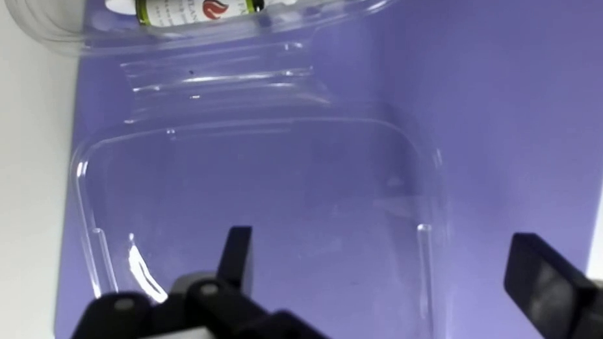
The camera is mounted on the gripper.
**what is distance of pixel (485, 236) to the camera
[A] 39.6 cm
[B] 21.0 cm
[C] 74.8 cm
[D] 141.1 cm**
[B] 21.0 cm

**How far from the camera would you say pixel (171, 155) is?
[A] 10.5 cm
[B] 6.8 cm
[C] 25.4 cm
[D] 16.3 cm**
[C] 25.4 cm

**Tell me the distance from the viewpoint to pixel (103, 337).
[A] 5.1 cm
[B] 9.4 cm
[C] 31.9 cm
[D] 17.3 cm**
[B] 9.4 cm

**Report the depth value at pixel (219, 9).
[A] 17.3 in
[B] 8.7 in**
[B] 8.7 in

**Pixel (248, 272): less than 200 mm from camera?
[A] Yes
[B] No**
[A] Yes

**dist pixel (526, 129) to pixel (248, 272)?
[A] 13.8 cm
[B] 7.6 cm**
[A] 13.8 cm

